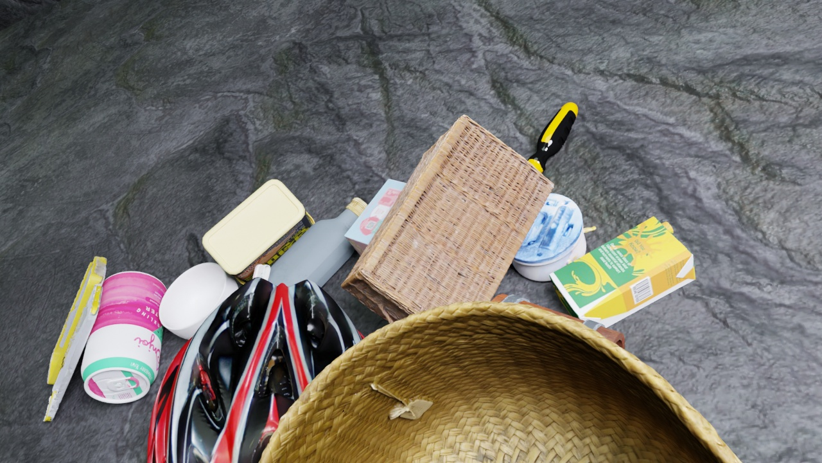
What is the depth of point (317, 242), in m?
0.737
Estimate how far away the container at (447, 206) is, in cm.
57.4
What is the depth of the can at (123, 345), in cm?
78.1
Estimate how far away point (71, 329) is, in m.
0.781
